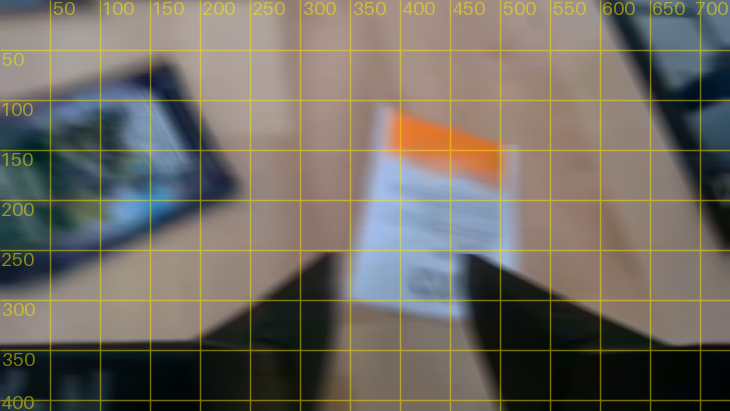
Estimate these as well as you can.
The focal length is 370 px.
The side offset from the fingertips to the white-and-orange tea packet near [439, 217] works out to 1.9 cm right.
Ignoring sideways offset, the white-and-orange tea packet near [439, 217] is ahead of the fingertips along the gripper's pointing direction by 4.5 cm.
